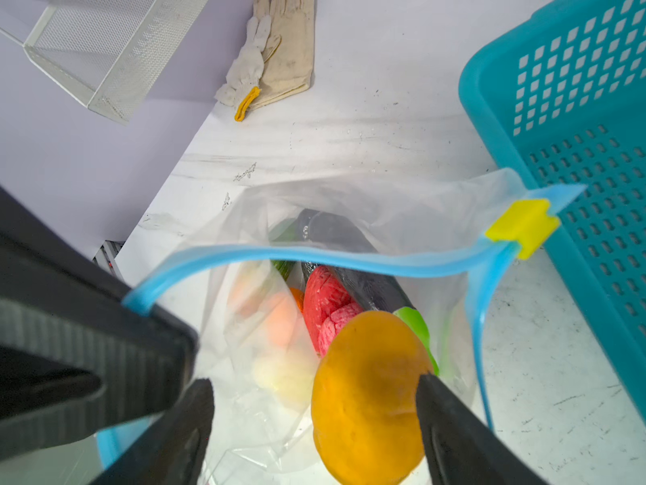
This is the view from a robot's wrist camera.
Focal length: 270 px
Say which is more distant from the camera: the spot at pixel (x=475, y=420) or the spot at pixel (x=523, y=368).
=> The spot at pixel (x=523, y=368) lies farther out.
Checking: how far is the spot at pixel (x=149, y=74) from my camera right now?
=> 34.3 cm, roughly.
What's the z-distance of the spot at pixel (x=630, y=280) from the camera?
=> Its depth is about 22.5 cm.
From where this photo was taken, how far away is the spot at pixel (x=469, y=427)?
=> Around 7.1 cm.
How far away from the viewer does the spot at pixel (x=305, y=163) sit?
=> It's roughly 38.6 cm from the lens.
